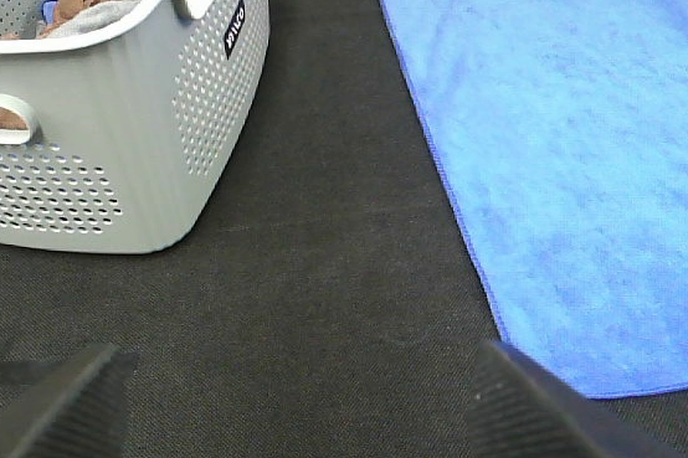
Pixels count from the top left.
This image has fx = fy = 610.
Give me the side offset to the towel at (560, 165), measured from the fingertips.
Right by 21.9 cm.
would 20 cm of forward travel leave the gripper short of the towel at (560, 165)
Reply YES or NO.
YES.
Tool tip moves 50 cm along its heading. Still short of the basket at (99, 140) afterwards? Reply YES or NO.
NO.
